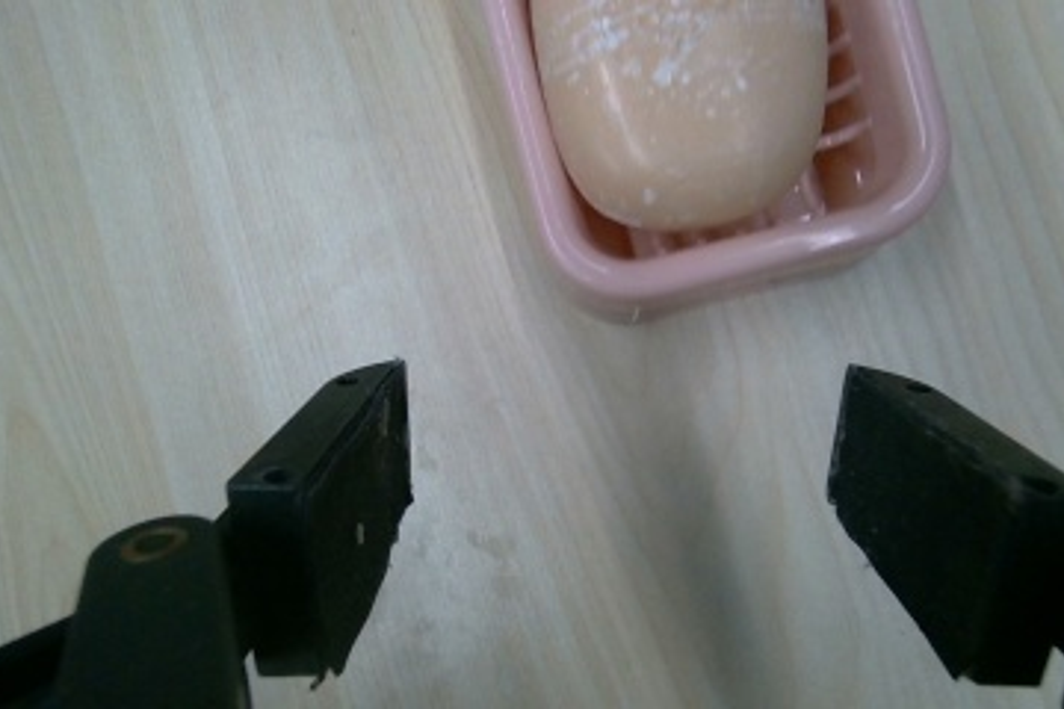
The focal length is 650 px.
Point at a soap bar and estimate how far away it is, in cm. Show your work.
Position in the image: (681, 81)
Edges: (548, 115), (823, 115)
Size in pixels = 823 − 548 = 275 px
Physical size ≈ 5.4 cm
Depth = focal length × physical size ÷ size in pixels = 650 × 5.4 ÷ 275 = 12.8 cm
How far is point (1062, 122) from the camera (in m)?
0.155
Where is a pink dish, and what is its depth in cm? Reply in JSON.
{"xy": [633, 273], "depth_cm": 13.0}
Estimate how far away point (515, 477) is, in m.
0.164
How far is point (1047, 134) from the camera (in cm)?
15.6
